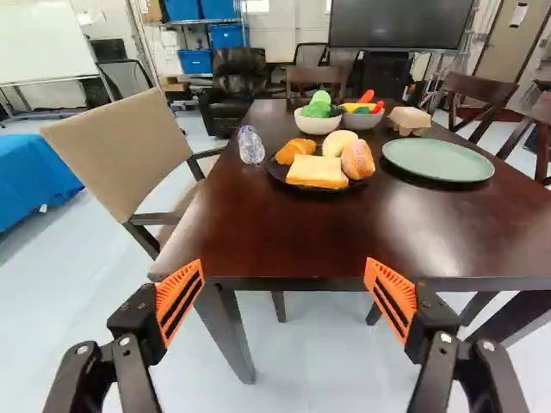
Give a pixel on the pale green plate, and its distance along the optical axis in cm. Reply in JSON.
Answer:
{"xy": [438, 160], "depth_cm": 54.1}

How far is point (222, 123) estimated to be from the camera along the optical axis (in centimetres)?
257.5

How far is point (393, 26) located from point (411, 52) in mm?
436

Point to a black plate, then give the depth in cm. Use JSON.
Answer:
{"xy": [277, 170], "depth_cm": 49.4}

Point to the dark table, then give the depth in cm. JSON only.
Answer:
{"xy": [388, 233], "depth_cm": 33.9}

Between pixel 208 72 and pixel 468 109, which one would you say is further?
pixel 468 109

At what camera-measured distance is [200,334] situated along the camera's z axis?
88.3cm

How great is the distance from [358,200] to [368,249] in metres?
0.132

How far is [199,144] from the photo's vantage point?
2.589m

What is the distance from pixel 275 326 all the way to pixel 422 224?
771 mm

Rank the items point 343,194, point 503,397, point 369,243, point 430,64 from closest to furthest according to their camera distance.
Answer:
point 503,397 < point 369,243 < point 343,194 < point 430,64

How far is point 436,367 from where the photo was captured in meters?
0.088

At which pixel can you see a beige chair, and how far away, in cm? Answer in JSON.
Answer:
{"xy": [120, 146], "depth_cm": 59.9}

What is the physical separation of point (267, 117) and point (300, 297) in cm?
84.8

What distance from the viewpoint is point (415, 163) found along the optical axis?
522 millimetres

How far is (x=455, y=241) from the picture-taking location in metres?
0.325

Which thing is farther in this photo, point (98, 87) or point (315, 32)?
point (98, 87)

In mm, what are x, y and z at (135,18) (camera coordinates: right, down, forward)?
(-2336, -3105, 3114)

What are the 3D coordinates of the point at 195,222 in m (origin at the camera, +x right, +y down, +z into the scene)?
(-0.157, 0.013, 0.362)

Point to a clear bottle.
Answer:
(250, 144)

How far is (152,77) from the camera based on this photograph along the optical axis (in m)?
3.525

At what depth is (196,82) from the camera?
326.1 centimetres

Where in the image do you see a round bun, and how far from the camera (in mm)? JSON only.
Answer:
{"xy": [337, 143], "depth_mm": 518}
